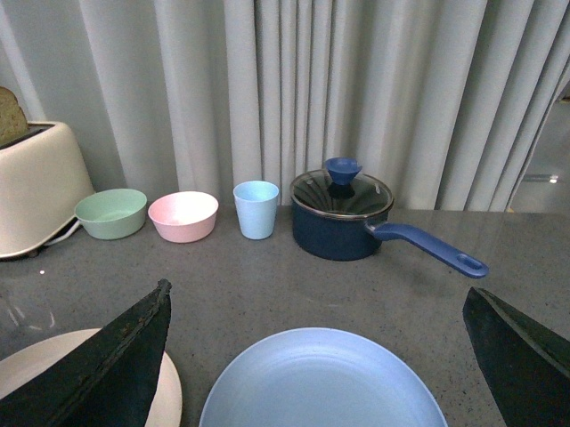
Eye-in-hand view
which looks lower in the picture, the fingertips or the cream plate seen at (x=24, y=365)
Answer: In the picture, the cream plate seen at (x=24, y=365) appears lower than the fingertips.
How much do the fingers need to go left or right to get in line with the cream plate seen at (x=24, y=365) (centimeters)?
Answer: The lateral offset of the cream plate seen at (x=24, y=365) from the gripper fingertips is 27.7 centimeters left.
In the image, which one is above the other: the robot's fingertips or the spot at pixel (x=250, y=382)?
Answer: In the image, the robot's fingertips are above the spot at pixel (x=250, y=382).
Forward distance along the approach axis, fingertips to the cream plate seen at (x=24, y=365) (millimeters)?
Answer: Counting only the direction the gripper points, the cream plate seen at (x=24, y=365) is ahead of the jaw tips by 161 millimeters.
